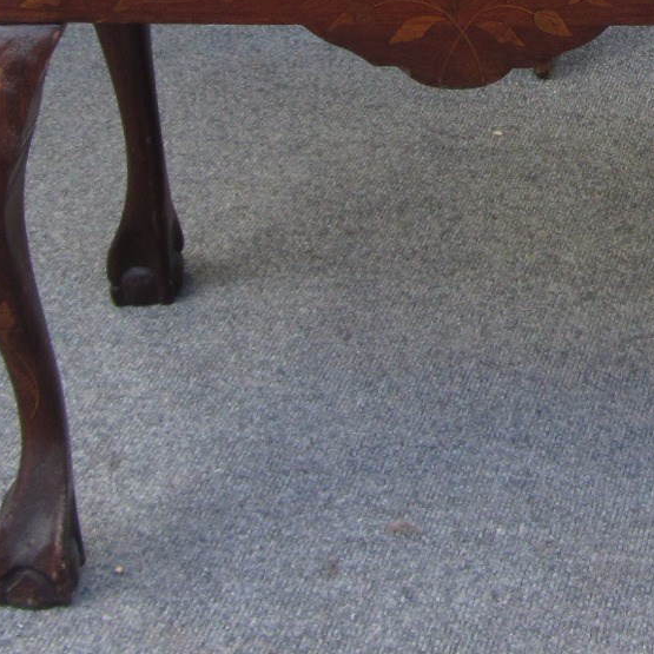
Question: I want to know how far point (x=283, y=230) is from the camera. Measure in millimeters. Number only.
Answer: 2046

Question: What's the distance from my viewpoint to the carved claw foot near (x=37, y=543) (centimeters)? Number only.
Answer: 166

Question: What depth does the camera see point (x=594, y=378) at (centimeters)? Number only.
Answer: 186

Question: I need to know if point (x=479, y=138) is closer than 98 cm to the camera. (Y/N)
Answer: N

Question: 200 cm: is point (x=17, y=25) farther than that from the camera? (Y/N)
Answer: N

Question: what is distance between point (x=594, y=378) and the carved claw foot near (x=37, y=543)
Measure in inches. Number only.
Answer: 17

